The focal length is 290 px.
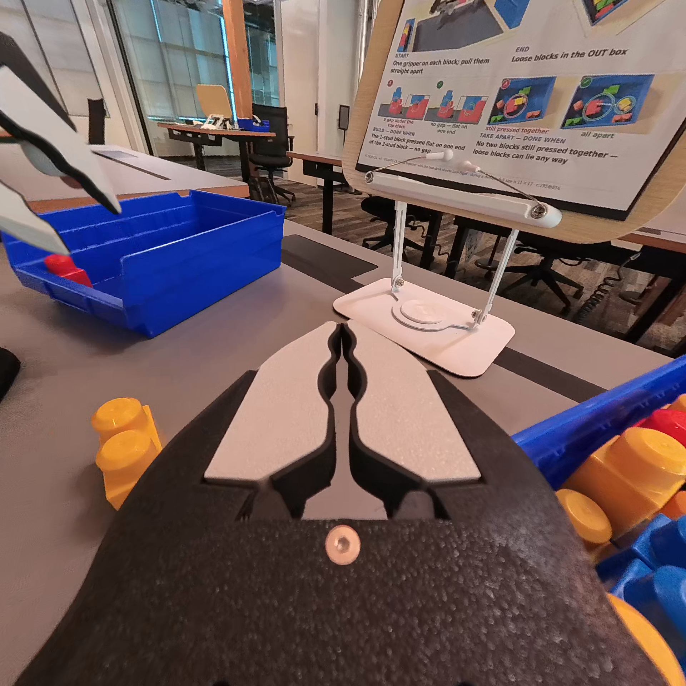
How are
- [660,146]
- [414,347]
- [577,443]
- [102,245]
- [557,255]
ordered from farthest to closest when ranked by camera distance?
[557,255] → [102,245] → [414,347] → [660,146] → [577,443]

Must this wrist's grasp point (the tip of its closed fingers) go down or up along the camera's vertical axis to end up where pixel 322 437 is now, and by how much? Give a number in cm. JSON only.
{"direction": "down", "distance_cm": 3.3}

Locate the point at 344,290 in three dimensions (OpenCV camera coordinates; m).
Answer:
(0.002, -0.086, 0.472)

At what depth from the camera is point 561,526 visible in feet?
0.183

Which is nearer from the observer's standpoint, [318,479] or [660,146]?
[318,479]

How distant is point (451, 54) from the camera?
0.951 ft

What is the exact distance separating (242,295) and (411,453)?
41.7cm

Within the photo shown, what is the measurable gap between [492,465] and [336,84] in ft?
19.380

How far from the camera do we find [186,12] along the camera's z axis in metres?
4.840

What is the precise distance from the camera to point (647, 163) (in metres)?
0.211

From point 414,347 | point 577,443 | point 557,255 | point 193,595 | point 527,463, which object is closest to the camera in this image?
point 193,595

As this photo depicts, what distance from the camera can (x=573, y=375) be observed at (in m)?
0.336

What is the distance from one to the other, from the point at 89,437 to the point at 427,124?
438 mm

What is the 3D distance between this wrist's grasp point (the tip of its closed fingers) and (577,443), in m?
0.157

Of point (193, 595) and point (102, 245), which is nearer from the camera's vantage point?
point (193, 595)

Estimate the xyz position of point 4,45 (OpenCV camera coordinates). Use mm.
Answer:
(-210, -185, 179)

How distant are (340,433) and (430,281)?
0.373 m

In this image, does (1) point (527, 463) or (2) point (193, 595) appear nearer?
(2) point (193, 595)

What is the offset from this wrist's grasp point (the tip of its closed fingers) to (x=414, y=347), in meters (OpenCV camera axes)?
(0.087, 0.014, 0.209)

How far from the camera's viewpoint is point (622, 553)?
128 mm

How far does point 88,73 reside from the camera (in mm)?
4683

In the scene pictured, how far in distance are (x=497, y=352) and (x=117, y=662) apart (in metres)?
0.387

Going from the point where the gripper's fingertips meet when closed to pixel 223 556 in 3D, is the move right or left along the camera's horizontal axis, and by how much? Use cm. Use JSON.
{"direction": "left", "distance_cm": 2.0}

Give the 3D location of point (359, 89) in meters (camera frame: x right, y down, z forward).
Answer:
(0.020, -0.317, 0.360)

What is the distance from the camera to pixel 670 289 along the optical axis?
1311 millimetres

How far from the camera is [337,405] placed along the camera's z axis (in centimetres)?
27.6

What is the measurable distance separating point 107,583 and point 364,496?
0.185m
